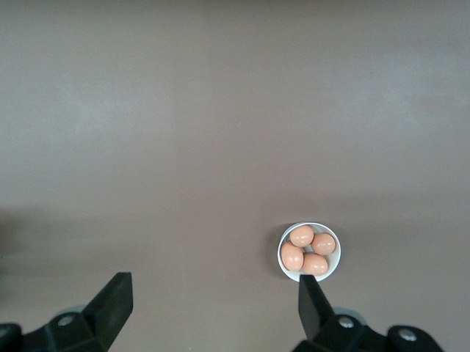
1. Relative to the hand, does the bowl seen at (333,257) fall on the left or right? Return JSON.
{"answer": "right"}
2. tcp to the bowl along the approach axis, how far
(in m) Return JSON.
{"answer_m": 0.351}
